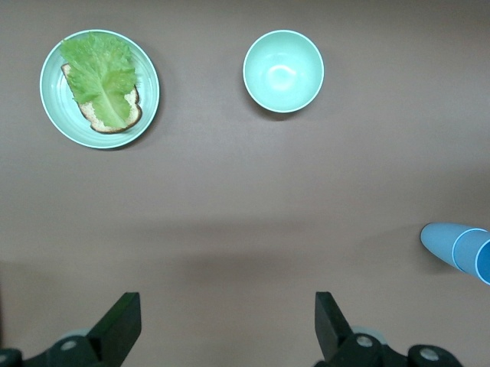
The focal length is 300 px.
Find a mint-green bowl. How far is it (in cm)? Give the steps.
Location: (283, 64)
Opposite edges: (254, 99), (312, 42)
Apparent size = sqrt((312 - 254)^2 + (99 - 42)^2) = 81 px
Physical size ≈ 13.1 cm
Distance from the camera = focal length * physical size / apparent size = 300 * 13.1 / 81 = 48.5 cm
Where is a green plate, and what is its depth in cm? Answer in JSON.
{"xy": [63, 112], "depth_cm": 51.1}
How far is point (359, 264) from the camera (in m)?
0.581
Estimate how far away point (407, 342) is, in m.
0.603
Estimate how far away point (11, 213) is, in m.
0.535
